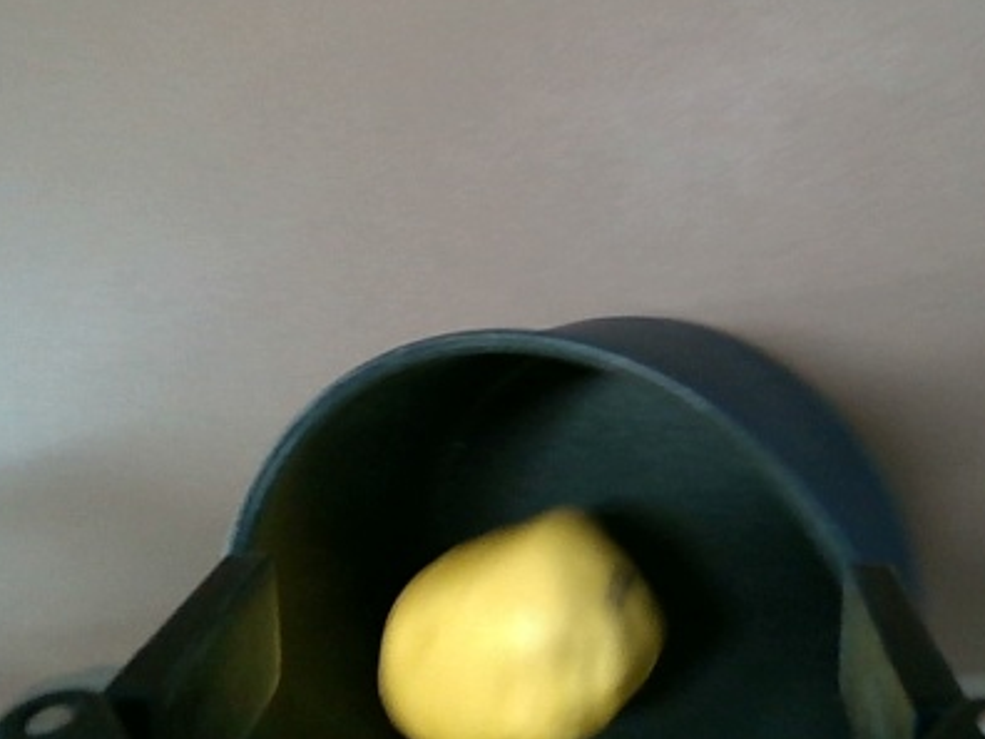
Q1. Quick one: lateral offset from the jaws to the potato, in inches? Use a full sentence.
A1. The lateral shift required before the jaws line up with the potato is 0.6 in to the left.

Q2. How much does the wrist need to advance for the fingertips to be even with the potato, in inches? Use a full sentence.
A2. In the pointing direction, the distance still to close between the jaws and the potato is 2.8 in.

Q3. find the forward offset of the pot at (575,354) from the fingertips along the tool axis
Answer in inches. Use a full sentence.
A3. Along the tool axis, the pot sits beyond the tool tip by 1.9 in.

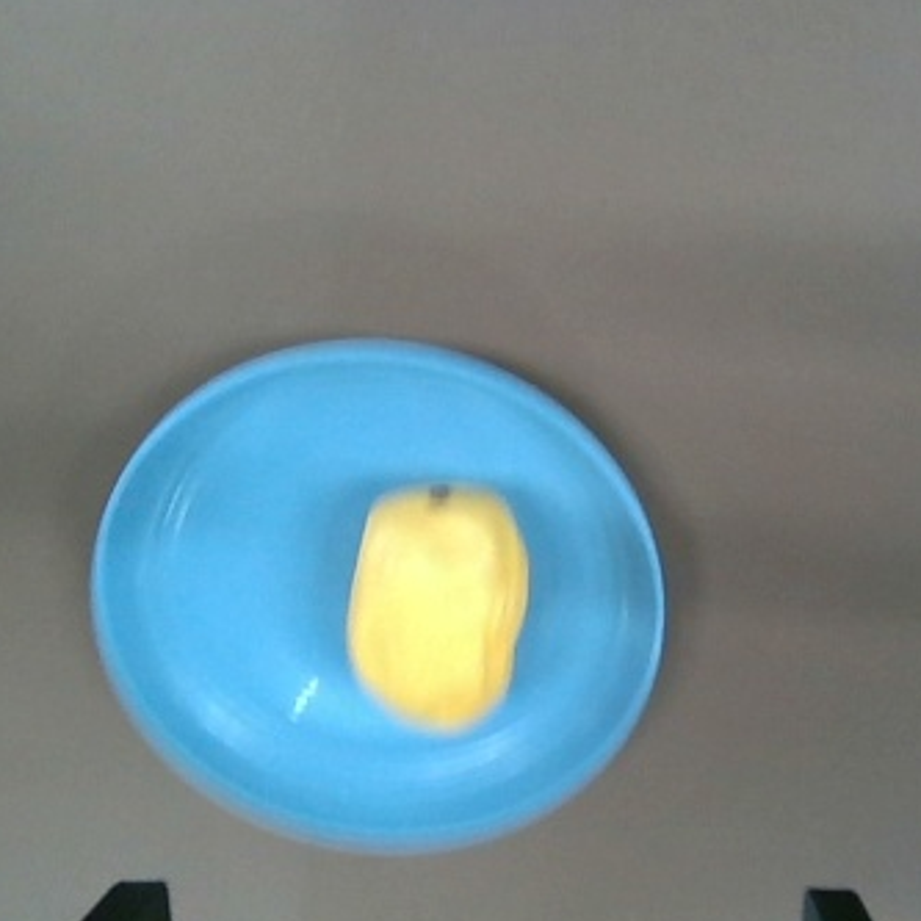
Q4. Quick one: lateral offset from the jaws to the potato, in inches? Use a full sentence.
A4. The lateral shift required before the jaws line up with the potato is 1.2 in to the left.

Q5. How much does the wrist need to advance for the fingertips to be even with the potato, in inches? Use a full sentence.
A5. In the pointing direction, the distance still to close between the jaws and the potato is 7.5 in.

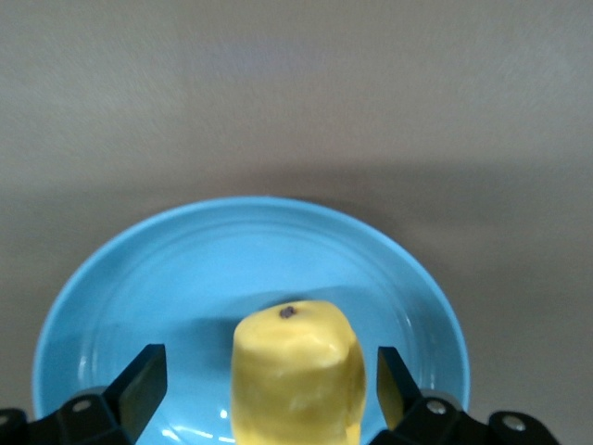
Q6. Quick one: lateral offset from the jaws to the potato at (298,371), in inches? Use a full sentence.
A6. The lateral shift required before the jaws line up with the potato at (298,371) is 0.4 in to the right.

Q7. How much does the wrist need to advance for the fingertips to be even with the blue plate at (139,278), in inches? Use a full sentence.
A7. In the pointing direction, the distance still to close between the jaws and the blue plate at (139,278) is 0.5 in.

